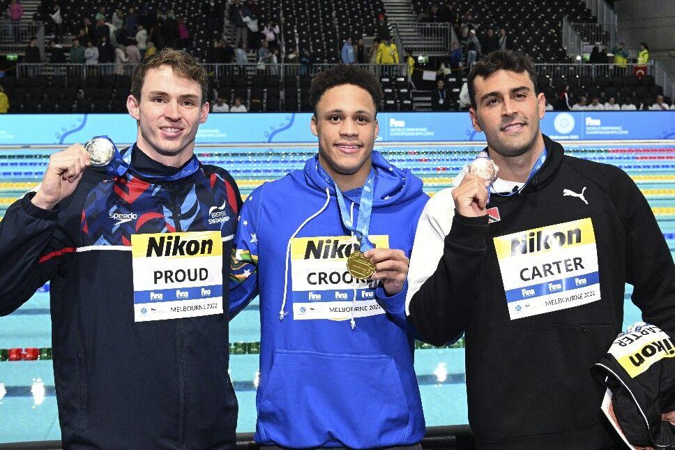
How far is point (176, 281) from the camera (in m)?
2.203
